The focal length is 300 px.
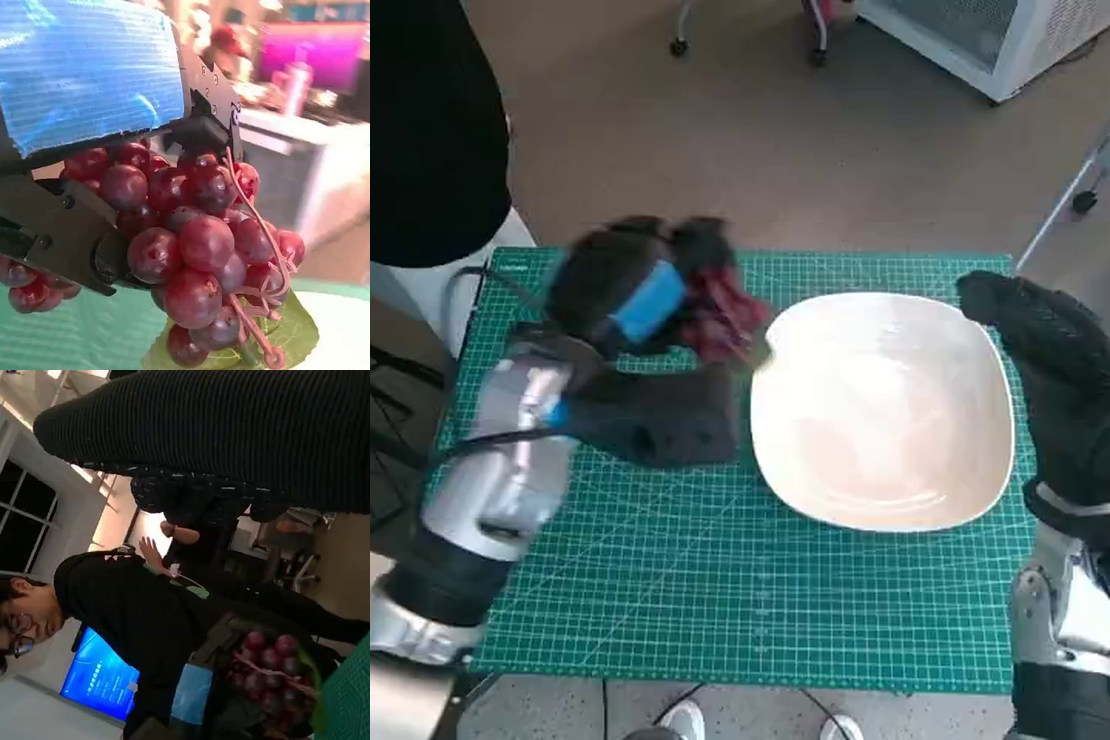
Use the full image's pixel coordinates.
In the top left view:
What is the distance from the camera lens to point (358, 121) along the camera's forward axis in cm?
193.4

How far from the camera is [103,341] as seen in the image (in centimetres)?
27.3

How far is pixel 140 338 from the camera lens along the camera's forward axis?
28.2 cm

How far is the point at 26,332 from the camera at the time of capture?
0.270m

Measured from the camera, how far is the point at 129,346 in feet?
0.892

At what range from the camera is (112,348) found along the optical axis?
10.51 inches

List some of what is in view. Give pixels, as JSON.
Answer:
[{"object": "green leaf", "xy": [288, 335]}, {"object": "grapes", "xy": [196, 255]}]

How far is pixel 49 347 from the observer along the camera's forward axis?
0.258 meters

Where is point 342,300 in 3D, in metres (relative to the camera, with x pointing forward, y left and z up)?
(0.357, -0.189, -0.138)

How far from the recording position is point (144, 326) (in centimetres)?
29.6

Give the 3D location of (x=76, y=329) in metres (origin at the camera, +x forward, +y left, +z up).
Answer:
(0.280, 0.101, -0.135)
